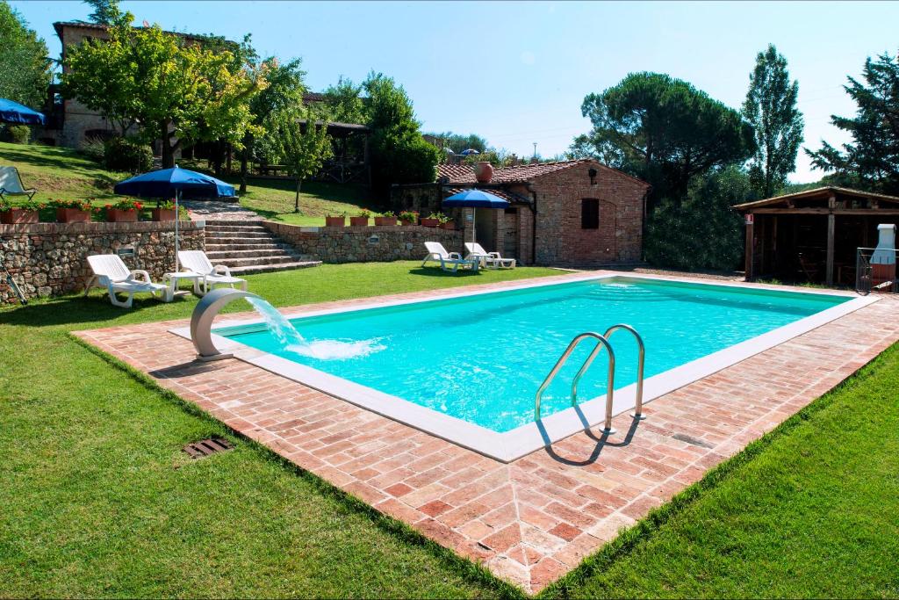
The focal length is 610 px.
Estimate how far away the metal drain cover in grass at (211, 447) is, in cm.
450.8
